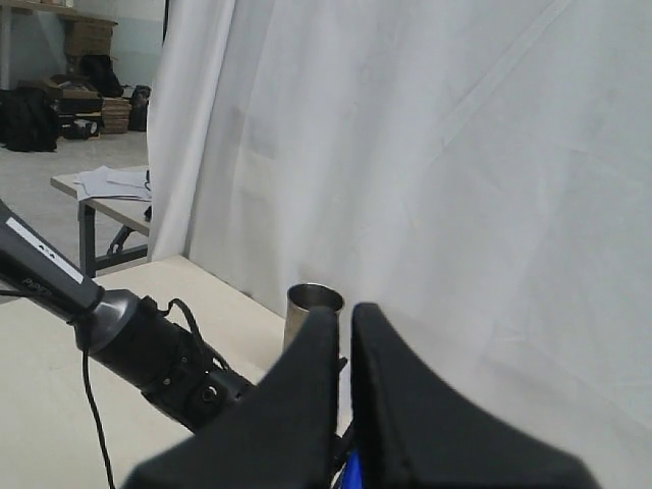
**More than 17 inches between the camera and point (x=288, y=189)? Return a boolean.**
True

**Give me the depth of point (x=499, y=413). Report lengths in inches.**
Somewhere near 29.4 inches.

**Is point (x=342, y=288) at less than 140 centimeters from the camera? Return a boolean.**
True

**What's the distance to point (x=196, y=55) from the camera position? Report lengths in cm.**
91.8 centimeters or so.

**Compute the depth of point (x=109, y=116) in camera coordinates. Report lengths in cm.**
Its depth is about 500.5 centimeters.

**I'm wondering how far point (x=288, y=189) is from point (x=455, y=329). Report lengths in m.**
That's roughly 0.370 meters.

